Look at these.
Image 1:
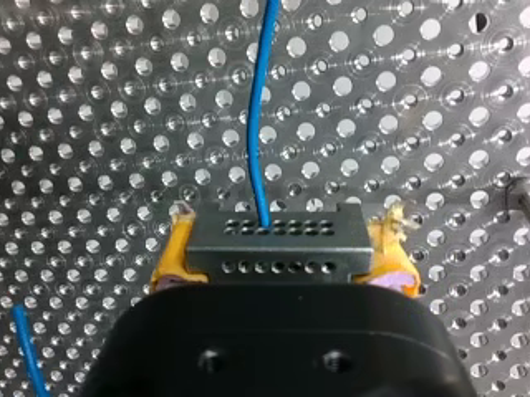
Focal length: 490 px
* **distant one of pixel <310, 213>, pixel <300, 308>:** pixel <310, 213>
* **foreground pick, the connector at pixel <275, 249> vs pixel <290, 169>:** connector at pixel <275, 249>
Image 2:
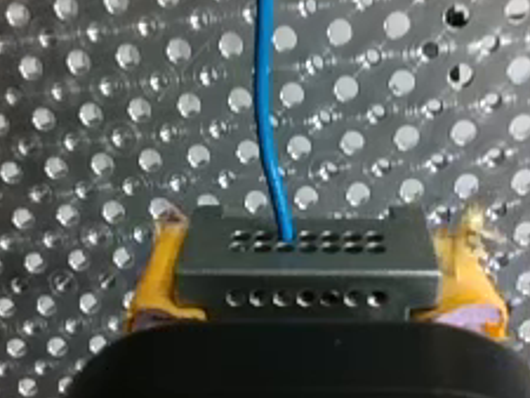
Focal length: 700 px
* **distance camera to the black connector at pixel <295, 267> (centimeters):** 11.4
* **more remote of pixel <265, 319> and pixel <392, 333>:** pixel <265, 319>
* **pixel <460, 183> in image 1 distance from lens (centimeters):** 23.9
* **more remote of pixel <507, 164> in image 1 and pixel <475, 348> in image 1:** pixel <475, 348> in image 1
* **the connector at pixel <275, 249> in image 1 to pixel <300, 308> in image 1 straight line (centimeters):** 3.4
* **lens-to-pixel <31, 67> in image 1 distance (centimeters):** 27.5
